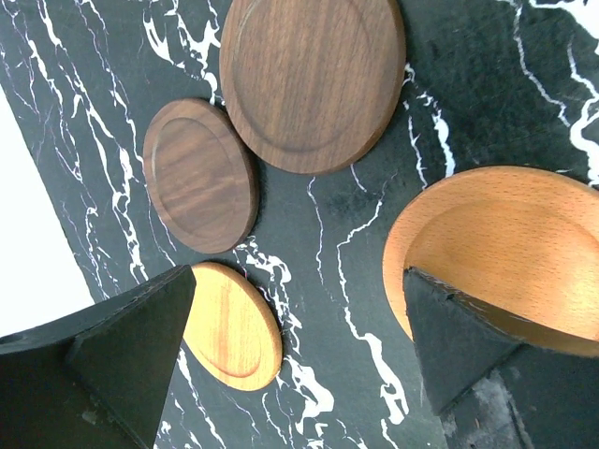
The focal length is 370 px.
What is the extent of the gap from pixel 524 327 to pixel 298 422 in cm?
18.9

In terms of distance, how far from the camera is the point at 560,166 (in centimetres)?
11.8

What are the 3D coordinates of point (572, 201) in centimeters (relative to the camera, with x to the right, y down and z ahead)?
(8.6, -0.8, 11.4)

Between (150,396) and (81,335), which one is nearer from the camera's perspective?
(81,335)

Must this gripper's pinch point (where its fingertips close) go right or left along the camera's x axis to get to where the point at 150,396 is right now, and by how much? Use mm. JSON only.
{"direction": "left", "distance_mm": 44}

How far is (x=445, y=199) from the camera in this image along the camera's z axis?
13.5 centimetres

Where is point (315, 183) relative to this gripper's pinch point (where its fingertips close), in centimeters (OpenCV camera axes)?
(0.9, -4.0, 2.3)

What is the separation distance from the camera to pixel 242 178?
0.612ft

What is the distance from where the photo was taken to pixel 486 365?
81 mm

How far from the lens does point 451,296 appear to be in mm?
106

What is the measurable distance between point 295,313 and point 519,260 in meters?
0.118

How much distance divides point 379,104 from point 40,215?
359 mm

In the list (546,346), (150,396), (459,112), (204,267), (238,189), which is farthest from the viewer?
(204,267)

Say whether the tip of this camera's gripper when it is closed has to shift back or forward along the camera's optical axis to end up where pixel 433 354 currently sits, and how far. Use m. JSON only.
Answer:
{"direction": "back", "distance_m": 0.036}

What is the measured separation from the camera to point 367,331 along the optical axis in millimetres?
181

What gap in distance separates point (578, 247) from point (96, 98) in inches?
11.09

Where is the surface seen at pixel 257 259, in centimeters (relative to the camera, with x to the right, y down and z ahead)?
(-2.4, 1.8, 20.8)

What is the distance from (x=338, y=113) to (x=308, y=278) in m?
0.086

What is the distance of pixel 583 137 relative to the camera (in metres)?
0.113

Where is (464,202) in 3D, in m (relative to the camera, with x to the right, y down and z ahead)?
(0.059, -0.009, 0.132)

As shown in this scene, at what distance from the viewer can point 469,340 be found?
8.9 cm

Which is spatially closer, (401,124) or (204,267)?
(401,124)

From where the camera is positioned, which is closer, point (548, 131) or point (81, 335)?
point (81, 335)

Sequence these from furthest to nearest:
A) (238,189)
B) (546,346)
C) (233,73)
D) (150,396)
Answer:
(238,189)
(233,73)
(150,396)
(546,346)

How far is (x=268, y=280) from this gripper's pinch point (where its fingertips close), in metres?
0.063

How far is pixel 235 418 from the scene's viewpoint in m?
0.272

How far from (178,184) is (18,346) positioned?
0.524 ft
